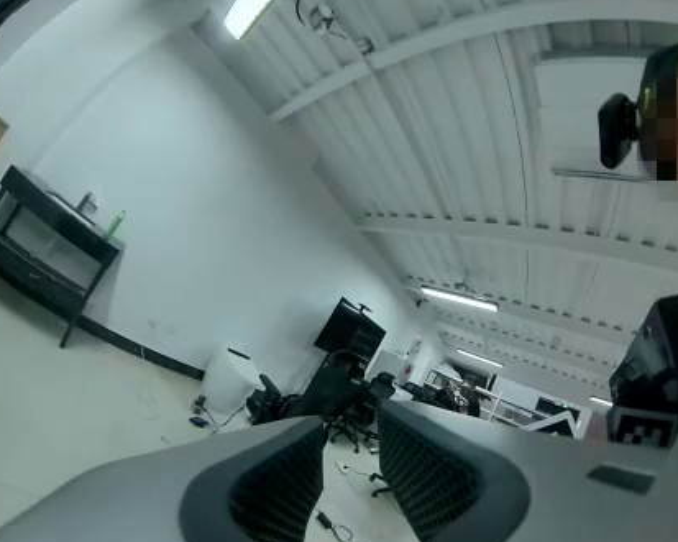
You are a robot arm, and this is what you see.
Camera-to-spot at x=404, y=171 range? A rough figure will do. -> Approximately 236 cm.
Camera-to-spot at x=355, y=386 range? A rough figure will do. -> Approximately 149 cm.
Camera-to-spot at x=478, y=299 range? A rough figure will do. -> Approximately 288 cm.
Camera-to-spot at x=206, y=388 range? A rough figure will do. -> Approximately 208 cm.
